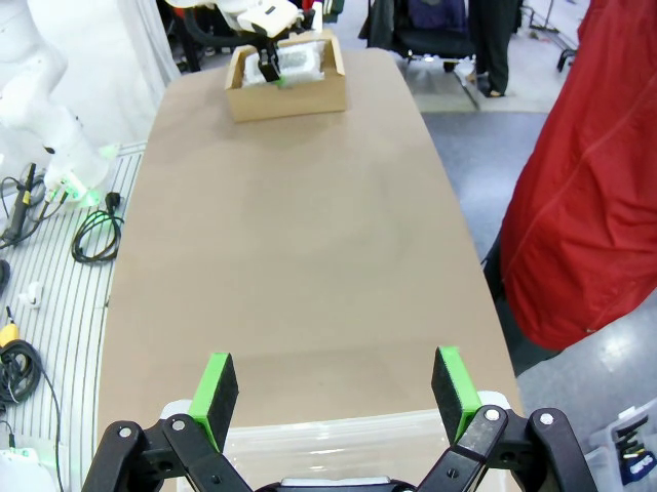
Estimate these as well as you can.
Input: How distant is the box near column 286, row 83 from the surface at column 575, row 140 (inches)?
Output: 20.8
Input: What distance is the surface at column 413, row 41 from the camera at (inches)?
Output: 74.1
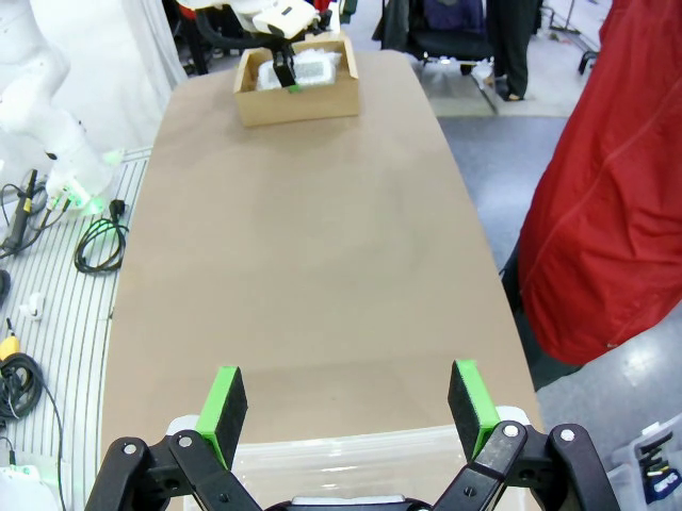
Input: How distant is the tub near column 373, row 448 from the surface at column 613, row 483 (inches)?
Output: 49.6
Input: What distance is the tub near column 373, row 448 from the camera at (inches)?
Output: 15.6
